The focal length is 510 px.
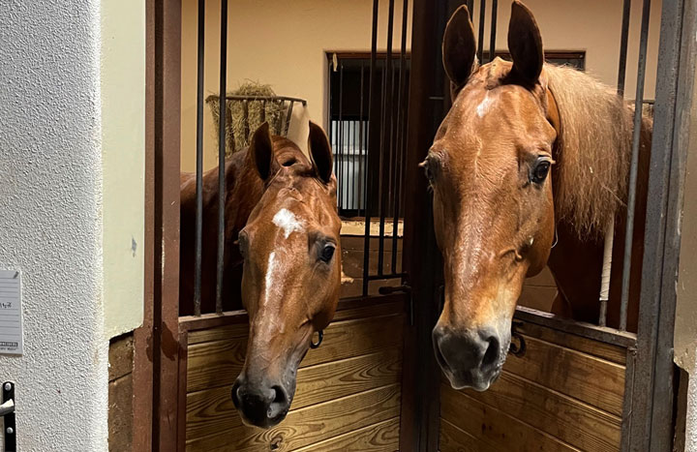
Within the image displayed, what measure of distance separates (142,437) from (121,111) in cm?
73

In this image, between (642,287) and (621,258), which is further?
(621,258)

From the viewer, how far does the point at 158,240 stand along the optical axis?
1.19 m

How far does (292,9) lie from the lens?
3.56 m

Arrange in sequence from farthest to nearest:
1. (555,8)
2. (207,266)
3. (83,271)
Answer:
(555,8) > (207,266) > (83,271)

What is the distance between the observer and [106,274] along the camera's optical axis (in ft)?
3.30

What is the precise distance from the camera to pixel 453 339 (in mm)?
989

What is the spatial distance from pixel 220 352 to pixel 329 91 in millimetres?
2550

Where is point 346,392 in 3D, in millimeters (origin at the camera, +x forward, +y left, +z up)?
(1651, 8, -534)

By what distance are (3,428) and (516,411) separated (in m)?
1.24

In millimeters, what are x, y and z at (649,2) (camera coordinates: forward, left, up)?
(1141, -666, 496)

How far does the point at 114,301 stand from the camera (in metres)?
1.04

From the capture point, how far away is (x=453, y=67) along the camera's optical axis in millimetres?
1289

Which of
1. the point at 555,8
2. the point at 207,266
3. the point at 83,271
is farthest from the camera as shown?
the point at 555,8

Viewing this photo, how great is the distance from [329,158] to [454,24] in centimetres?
46

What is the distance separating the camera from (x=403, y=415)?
5.94 feet

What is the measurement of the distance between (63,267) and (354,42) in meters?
2.86

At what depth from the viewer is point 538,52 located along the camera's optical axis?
3.75ft

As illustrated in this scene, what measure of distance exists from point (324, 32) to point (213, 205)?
2.10m

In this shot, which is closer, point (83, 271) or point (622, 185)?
point (83, 271)

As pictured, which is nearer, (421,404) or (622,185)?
(622,185)

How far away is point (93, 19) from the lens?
95 centimetres

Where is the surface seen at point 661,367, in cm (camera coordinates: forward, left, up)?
(105, -64, -29)
